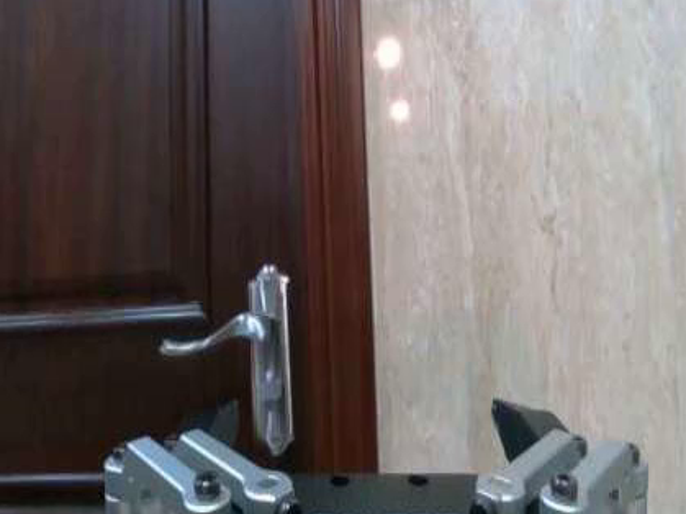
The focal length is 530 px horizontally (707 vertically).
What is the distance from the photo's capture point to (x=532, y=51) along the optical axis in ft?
1.456

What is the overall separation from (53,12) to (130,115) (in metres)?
0.137

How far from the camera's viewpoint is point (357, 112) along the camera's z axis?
0.442m

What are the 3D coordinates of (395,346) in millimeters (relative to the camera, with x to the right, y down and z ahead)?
(44, 56, 452)

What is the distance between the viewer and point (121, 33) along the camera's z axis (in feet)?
1.957

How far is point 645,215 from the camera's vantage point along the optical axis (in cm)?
42.6

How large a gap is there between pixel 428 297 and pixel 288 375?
0.176m

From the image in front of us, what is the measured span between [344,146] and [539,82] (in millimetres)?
168

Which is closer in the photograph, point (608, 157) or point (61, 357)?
point (608, 157)

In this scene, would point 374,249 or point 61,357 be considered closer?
point 374,249

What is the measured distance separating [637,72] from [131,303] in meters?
0.523

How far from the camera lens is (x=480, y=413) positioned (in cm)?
44.0

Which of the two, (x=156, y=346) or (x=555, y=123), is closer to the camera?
(x=555, y=123)

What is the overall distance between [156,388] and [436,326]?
0.318 meters

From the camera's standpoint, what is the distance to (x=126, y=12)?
23.45 inches

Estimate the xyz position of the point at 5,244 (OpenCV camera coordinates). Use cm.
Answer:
(-39.2, -1.1, 61.0)

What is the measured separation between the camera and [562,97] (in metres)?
0.439

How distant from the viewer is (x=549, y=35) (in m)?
0.442

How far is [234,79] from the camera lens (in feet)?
1.892

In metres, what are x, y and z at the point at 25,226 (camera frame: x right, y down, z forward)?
(-0.367, -0.027, 0.607)

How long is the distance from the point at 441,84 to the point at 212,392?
33.6cm
